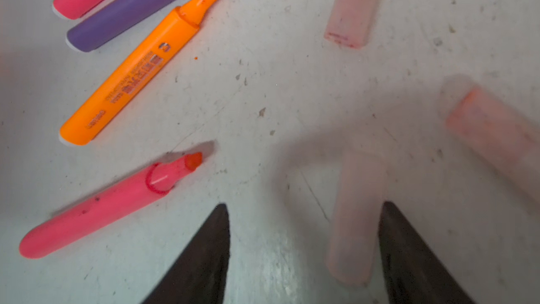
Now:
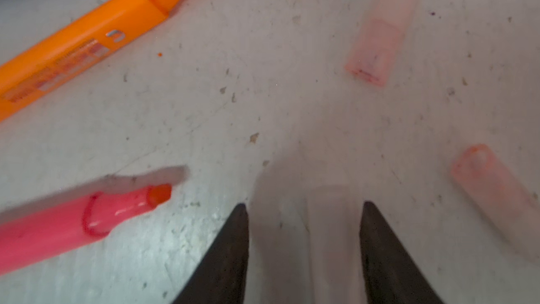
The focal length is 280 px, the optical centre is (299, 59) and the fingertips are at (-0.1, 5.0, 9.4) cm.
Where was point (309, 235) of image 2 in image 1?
[313, 195]
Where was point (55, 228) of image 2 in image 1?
[131, 188]
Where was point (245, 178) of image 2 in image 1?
[257, 147]
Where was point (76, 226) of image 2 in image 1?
[143, 185]
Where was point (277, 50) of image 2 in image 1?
[274, 37]
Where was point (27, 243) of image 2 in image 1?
[118, 197]
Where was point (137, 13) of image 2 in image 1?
[175, 29]
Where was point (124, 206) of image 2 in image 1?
[172, 170]
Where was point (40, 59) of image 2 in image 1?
[124, 71]
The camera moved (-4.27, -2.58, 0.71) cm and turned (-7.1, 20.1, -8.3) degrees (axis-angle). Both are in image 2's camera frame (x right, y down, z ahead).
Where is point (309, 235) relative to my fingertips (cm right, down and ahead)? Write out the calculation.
Same point in image 1: (313, 195)
Lens distortion: small
With the camera's turn undone = (313, 195) rotated by (7.1, -20.1, 8.3) degrees = (196, 154)
Parallax in x = 196 − 309 = -113 px
Pixels from centre = 196 − 299 = -103 px
Depth = (focal length × move right − pixels from centre × move ahead) ÷ parallax = (280 × (-4.27) − (-103) × 0.71) ÷ (-113) = (-1195.6 − (-73.13)) ÷ (-113) = -1122.47 ÷ (-113) = 9.9 cm
Right of the camera ≈ 0.4 cm
Down from the camera ≈ 5.8 cm
Offset = (right, down, depth) − fingertips = (0.4, 5.8, 9.9) − (-0.1, 5.0, 9.4) = (0.5, 0.8, 0.5) cm
Would closing now pinch that exact spot? maybe
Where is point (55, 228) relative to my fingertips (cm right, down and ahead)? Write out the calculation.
Same point in image 1: (131, 188)
Lens distortion: small
With the camera's turn undone = (131, 188) rotated by (7.1, -20.1, 8.3) degrees = (-54, 145)
Parallax in x = -54 − 55 = -109 px
Pixels from centre = -54 − 299 = -353 px
Depth = (focal length × move right − pixels from centre × move ahead) ÷ parallax = (280 × (-4.27) − (-353) × 0.71) ÷ (-109) = (-1195.6 − (-250.63)) ÷ (-109) = -944.97 ÷ (-109) = 8.7 cm
Right of the camera ≈ -7.6 cm
Down from the camera ≈ 4.9 cm
Offset = (right, down, depth) − fingertips = (-7.6, 4.9, 8.7) − (-0.1, 5.0, 9.4) = (-7.5, -0.1, -0.7) cm
Would closing now pinch that exact spot? no
